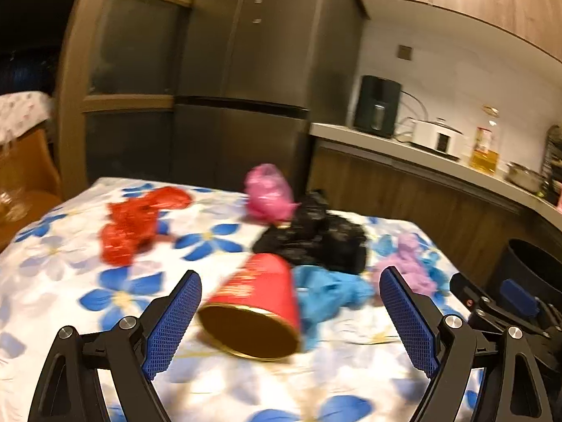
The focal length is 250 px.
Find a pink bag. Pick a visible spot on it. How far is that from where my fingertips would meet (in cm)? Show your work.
Where the fingertips would meet: at (290, 271), depth ≈ 13.1 cm
Pink bag: at (270, 203), depth ≈ 37.1 cm
Ahead = object depth - fingertip depth = 37.1 - 13.1 = 24.0 cm
Right of the fingertips ≈ -3.1 cm
Down from the fingertips ≈ -3.9 cm
Distance = √(ahead² + right² + down²) = √(24.0² + (-3.1)² + (-3.9)²) = 24.5 cm
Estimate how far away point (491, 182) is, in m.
0.685
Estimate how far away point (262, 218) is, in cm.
39.9
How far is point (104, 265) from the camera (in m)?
0.211
